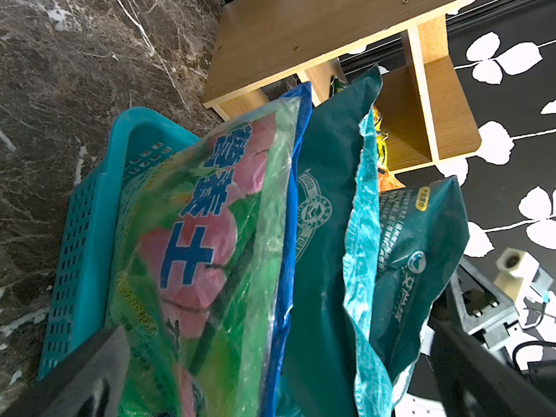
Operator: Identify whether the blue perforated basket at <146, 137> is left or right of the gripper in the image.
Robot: left
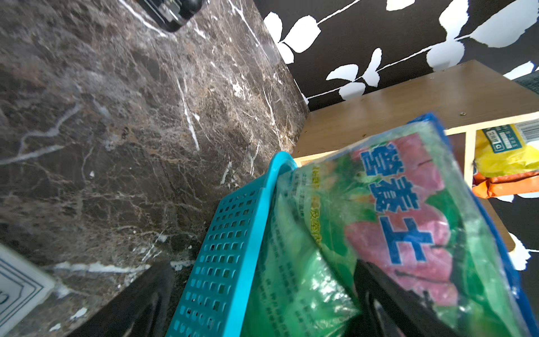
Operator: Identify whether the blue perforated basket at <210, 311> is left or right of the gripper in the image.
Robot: left
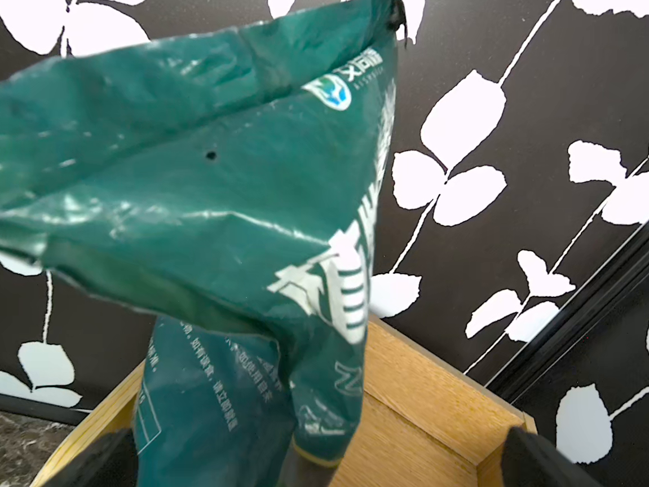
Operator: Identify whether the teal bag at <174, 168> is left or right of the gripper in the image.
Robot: left
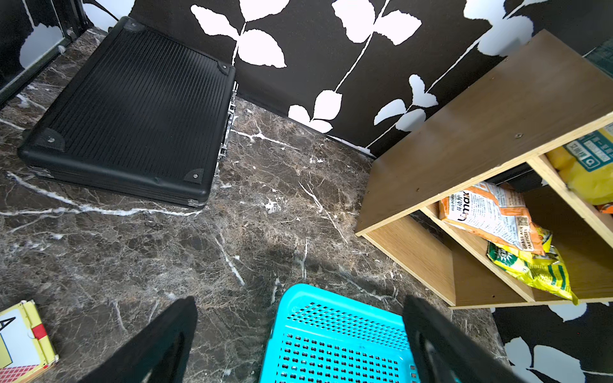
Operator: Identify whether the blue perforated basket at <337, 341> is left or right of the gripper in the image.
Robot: right
